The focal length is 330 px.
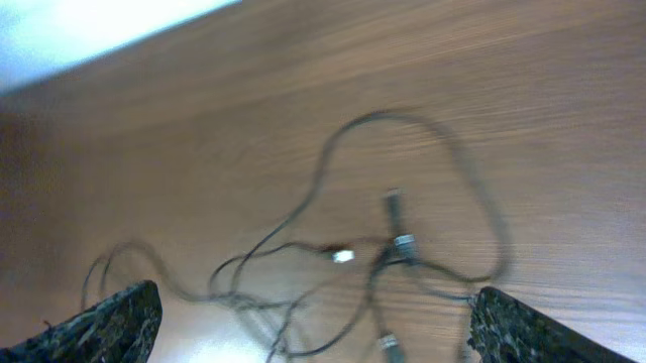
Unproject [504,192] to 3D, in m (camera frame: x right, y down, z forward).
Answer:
(0.182, 0.011, 0.322)

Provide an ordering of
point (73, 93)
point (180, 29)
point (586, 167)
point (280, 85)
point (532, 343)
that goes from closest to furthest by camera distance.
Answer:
point (532, 343) → point (586, 167) → point (280, 85) → point (180, 29) → point (73, 93)

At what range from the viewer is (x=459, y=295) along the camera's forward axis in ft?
1.096

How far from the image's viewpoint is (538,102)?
313 millimetres

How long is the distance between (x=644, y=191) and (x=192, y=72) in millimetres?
547

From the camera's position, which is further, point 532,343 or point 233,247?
point 233,247

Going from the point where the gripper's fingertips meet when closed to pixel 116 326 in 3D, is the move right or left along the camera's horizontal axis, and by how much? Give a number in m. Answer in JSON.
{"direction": "left", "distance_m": 0.047}

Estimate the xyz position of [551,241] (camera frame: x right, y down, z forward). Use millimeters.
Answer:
(217, 57, 304)

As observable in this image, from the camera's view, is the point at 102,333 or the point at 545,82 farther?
the point at 545,82

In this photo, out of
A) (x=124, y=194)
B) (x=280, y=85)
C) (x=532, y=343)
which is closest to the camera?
(x=532, y=343)

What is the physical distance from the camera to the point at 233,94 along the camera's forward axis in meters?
0.460

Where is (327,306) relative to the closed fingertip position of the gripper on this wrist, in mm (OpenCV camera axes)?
(9, 115, 296)

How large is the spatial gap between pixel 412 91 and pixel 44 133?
27.88 inches

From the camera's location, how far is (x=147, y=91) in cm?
53.0

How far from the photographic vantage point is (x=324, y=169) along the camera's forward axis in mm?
400

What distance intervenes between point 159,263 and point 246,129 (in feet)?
0.831

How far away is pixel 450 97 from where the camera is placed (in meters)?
0.346

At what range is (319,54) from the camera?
0.409 meters

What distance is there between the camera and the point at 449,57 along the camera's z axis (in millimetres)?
347

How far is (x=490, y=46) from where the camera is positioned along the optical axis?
0.332 meters

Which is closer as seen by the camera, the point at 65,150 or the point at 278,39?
the point at 278,39

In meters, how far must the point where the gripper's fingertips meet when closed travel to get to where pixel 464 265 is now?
0.286

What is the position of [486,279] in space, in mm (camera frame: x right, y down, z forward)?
(166, 99, 325)

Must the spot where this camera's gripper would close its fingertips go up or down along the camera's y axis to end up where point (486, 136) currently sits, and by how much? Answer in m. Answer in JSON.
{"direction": "up", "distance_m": 0.079}

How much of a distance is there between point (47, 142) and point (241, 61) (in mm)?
472

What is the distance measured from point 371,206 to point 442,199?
0.077m

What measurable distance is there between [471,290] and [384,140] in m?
0.182
